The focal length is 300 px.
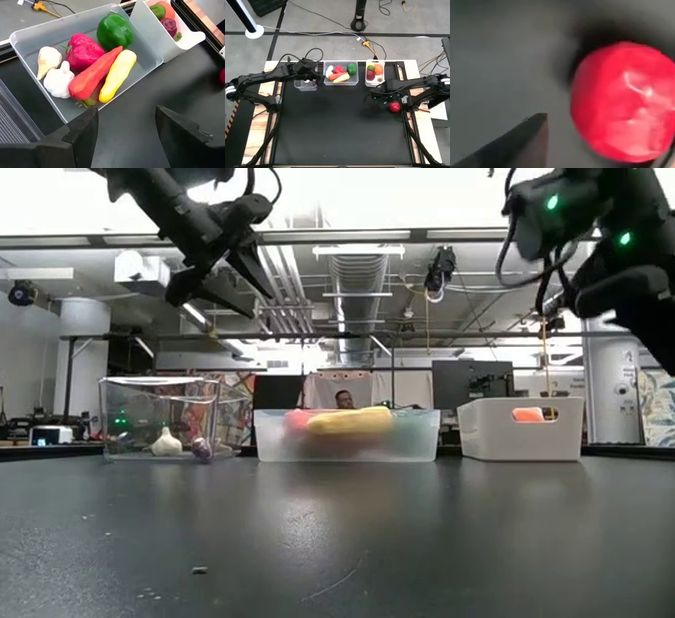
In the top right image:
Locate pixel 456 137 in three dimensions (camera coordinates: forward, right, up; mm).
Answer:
(213, -70, -36)

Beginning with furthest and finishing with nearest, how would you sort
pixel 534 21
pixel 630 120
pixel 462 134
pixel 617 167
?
pixel 617 167, pixel 462 134, pixel 534 21, pixel 630 120

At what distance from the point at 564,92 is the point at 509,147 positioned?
0.134m

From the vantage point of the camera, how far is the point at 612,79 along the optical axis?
0.160m

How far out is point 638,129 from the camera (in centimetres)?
15.6

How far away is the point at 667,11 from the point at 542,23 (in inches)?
3.36

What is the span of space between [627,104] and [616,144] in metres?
0.023

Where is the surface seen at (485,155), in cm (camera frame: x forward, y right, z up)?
(7.6, -1.8, -1.7)

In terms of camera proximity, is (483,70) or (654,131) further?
(483,70)

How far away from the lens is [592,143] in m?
0.167

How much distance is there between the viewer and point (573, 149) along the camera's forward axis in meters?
0.236

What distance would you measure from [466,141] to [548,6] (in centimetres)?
10.8

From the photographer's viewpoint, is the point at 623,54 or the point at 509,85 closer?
the point at 623,54

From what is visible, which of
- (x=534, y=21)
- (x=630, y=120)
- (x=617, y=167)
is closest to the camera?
(x=630, y=120)

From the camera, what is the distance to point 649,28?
0.663 ft

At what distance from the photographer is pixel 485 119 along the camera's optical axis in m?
0.211

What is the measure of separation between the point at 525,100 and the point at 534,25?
2.06 inches

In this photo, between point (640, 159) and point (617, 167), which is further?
point (617, 167)

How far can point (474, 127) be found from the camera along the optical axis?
212 millimetres

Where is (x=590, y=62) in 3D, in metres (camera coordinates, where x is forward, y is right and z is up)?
(0.176, 0.017, 0.013)

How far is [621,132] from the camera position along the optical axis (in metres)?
0.157

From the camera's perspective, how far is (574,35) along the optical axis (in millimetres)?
195

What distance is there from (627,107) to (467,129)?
0.114 metres
